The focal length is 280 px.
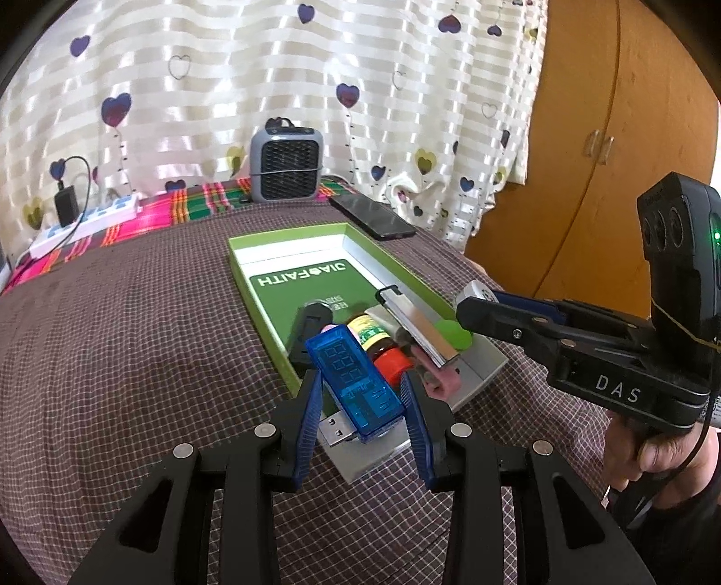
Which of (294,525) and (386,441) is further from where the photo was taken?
(386,441)

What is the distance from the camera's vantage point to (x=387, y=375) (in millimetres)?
180

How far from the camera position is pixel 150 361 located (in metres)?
0.172

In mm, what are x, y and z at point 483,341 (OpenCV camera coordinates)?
(100, 29, 207)

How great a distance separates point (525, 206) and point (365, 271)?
790 mm

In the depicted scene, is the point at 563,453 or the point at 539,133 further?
the point at 539,133

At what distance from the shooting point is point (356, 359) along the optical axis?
0.395 feet

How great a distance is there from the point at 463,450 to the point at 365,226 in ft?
1.189

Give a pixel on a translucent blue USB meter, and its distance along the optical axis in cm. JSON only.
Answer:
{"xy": [354, 378], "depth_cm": 11.5}

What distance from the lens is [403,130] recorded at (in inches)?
23.81

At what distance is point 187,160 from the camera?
1.367 feet

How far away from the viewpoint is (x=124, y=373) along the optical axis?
15.6 cm

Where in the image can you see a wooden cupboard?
(609,135)

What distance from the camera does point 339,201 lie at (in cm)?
44.7

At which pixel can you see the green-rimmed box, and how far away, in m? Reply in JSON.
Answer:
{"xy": [289, 236], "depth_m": 0.289}

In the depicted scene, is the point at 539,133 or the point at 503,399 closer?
the point at 503,399

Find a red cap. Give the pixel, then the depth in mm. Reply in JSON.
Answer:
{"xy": [394, 366], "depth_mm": 183}

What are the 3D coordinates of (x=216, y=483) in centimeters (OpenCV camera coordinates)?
(-4.2, 5.2, 6.1)

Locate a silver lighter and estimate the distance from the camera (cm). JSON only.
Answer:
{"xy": [417, 326], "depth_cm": 19.6}

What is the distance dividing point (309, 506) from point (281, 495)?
0.017 metres

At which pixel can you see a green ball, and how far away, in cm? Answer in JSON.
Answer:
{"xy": [453, 331], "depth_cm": 21.2}

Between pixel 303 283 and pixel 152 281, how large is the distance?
0.563 ft

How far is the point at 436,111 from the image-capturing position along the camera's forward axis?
0.574 meters
